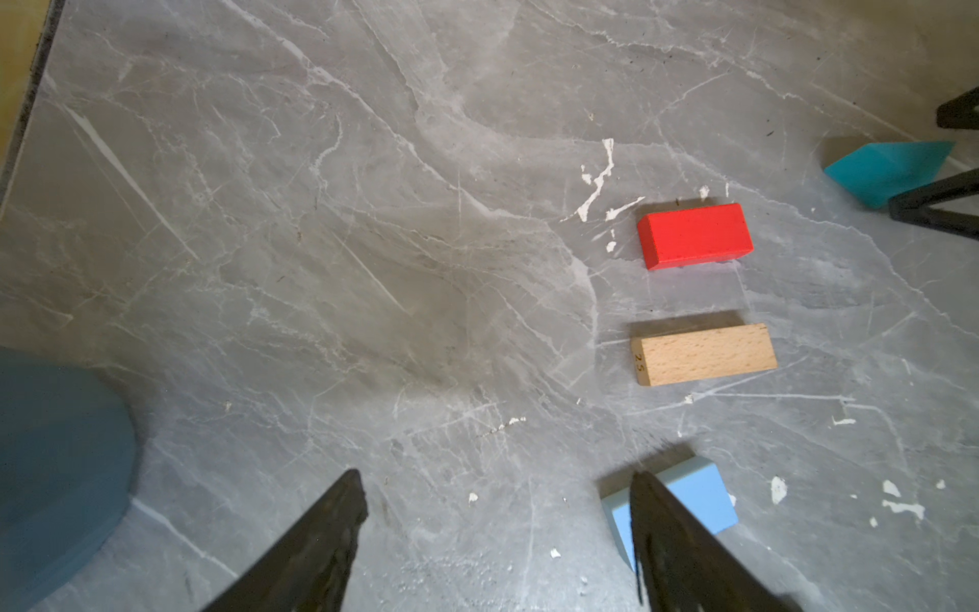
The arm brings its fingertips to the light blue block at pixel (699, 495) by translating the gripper 10.4 centimeters right, 7.1 centimeters down and 4.8 centimeters forward.
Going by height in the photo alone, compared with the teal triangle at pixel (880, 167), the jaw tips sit lower.
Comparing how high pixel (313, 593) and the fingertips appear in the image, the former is lower.
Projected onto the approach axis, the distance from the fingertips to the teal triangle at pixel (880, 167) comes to 15.9 centimeters.
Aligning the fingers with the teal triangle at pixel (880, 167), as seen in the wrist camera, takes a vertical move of 6.1 centimeters up.
